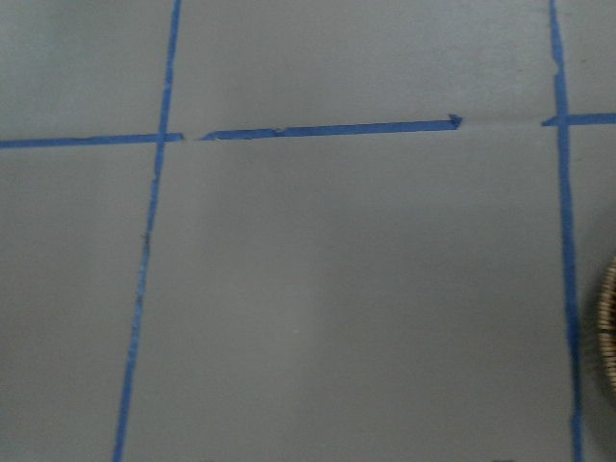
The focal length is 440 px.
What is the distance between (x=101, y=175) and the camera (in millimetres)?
488

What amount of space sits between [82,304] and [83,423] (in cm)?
11.6

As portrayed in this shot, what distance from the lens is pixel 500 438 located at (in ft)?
1.178

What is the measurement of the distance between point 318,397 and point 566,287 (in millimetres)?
231

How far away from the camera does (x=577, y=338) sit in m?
0.362

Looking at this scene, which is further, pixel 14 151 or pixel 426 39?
pixel 14 151

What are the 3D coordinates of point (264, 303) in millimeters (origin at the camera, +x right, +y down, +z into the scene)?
(-43, 70, 422)

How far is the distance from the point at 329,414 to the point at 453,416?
4.11 inches

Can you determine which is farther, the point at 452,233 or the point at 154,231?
the point at 154,231

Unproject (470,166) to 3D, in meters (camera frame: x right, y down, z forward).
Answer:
(0.147, -0.057, 0.407)

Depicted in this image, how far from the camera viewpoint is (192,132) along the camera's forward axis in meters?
0.476

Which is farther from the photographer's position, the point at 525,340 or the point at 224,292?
the point at 224,292

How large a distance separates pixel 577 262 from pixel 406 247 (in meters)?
0.140

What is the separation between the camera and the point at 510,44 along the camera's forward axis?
0.423m

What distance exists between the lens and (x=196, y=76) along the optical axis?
0.489 m

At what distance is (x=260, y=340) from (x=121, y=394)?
14.9 cm

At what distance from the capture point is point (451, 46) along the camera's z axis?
435mm

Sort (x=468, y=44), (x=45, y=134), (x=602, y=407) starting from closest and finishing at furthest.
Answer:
(x=602, y=407)
(x=468, y=44)
(x=45, y=134)

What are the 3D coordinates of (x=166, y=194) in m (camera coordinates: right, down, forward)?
(-0.149, -0.036, 0.467)

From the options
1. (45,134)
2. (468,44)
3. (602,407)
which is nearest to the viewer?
(602,407)

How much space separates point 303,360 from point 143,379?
160 mm

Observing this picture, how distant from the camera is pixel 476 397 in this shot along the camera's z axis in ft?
1.210

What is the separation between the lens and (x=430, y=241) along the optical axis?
40.2 cm
